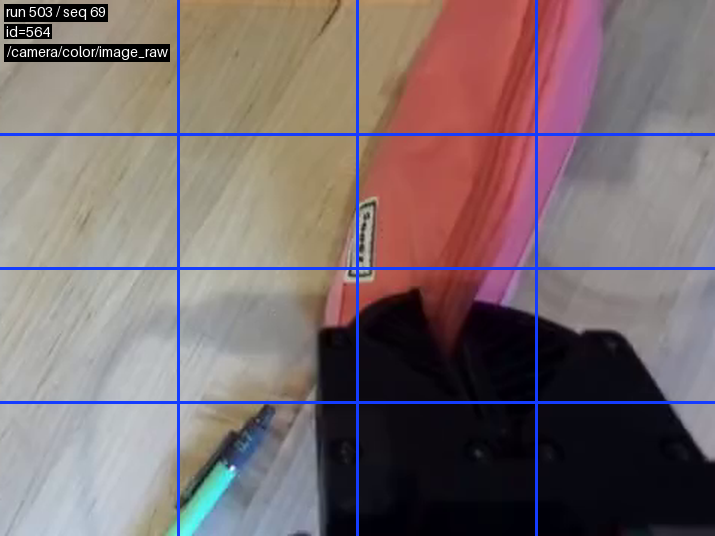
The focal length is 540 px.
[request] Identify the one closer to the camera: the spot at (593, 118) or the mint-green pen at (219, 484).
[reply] mint-green pen at (219, 484)
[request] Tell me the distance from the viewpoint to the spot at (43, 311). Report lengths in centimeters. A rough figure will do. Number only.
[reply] 26
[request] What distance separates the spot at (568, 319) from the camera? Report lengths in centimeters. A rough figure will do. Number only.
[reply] 28
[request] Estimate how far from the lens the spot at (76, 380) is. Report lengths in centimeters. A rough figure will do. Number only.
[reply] 26
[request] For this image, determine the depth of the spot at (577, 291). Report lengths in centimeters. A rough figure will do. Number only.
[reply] 28
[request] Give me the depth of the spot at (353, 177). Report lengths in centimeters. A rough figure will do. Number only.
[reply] 29
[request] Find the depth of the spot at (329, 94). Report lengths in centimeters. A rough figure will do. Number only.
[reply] 30
